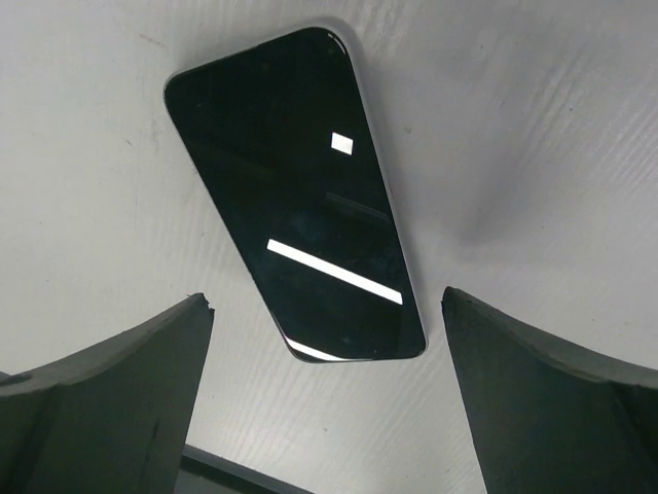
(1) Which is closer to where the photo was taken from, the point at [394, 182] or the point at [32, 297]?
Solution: The point at [394, 182].
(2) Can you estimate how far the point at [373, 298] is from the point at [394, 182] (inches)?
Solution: 2.1 inches.
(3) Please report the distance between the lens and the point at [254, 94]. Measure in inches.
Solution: 5.6 inches.
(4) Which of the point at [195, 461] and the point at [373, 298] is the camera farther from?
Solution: The point at [195, 461].
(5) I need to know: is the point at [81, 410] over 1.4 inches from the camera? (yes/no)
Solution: Yes.
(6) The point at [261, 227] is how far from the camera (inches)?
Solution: 6.7 inches.
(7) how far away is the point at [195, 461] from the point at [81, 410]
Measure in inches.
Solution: 11.1 inches.
